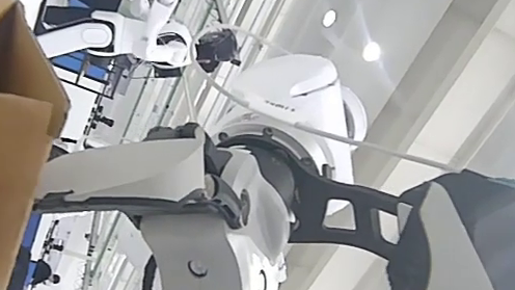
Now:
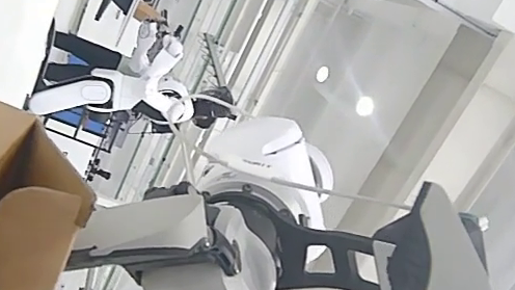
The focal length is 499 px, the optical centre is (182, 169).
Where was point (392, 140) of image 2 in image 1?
[399, 86]
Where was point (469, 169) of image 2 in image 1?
[475, 116]
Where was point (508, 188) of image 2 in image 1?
[514, 134]
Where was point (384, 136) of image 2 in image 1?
[391, 82]
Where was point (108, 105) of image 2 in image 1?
[109, 49]
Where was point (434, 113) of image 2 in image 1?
[442, 58]
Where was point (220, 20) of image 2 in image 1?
out of view
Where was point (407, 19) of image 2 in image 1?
out of view
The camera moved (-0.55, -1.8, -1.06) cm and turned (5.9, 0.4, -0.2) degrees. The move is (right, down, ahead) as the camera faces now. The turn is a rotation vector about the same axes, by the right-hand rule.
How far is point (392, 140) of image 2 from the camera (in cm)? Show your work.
Same point in image 1: (399, 86)
Lens distortion: small
Without the rotation = (399, 86) rotated by (-5.9, -0.4, 0.2) degrees = (393, 139)
Disparity in x = 393 - 392 = 1 px, too small to triangulate
Depth: about 536.8 cm
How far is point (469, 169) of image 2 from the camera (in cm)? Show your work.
Same point in image 1: (475, 116)
Lens distortion: small
Without the rotation = (475, 116) rotated by (-5.9, -0.4, 0.2) degrees = (469, 169)
Disparity in x = 469 - 469 = 0 px, too small to triangulate
Depth: about 470.8 cm
